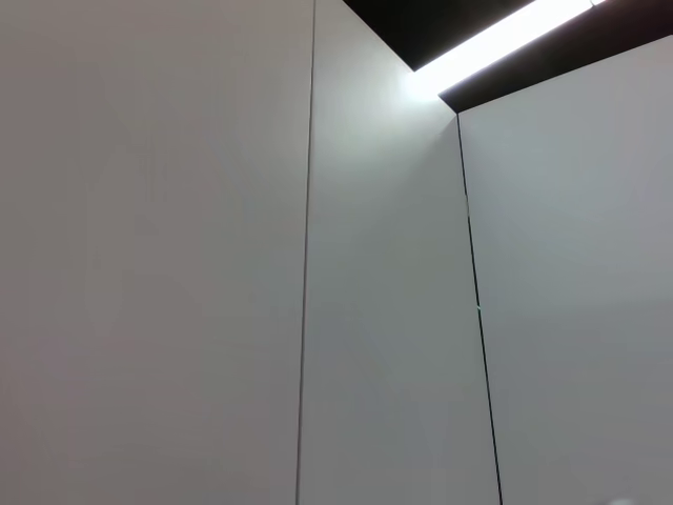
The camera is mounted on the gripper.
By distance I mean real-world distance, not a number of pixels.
Prompt: From point x=592, y=202, how far is point x=64, y=300?
Response: Roughly 79.6cm.

Prompt: Who's farther from the camera here, point x=446, y=159 or point x=48, y=69?
Response: It's point x=446, y=159.

Prompt: What depth would a depth sensor at the camera report for point x=126, y=228?
Response: About 49.7cm.

